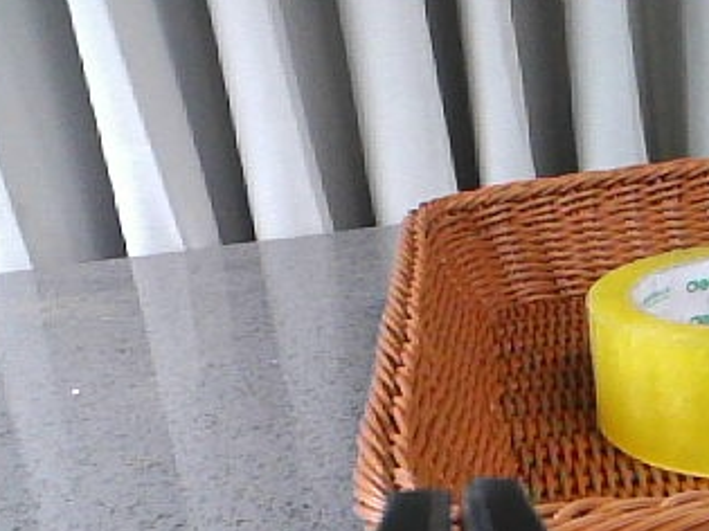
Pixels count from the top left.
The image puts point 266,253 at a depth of 759 millimetres.
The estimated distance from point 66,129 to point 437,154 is 264 millimetres.
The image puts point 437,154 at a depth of 772 millimetres.
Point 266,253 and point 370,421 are 438 millimetres apart.
